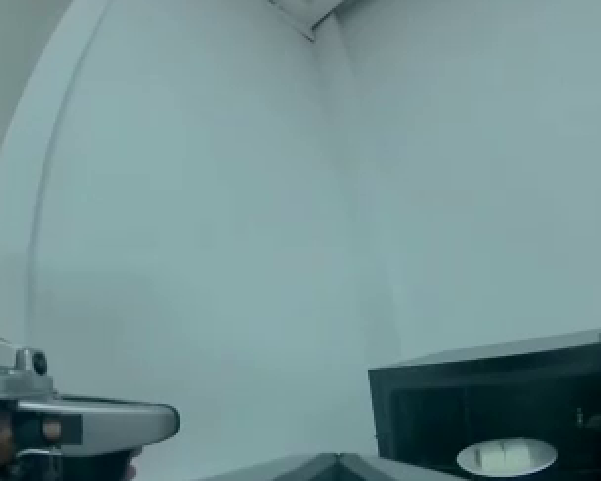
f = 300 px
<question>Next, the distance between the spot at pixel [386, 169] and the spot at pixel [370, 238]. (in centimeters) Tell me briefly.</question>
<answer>Best guess: 28.0 cm.</answer>
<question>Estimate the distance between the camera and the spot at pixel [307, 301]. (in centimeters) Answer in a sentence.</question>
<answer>That's 87.8 cm.</answer>
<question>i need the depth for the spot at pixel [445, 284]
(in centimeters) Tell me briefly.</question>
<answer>Looks like 85.4 cm.</answer>
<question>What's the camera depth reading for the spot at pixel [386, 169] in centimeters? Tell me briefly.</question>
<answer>112.4 cm from the camera.</answer>
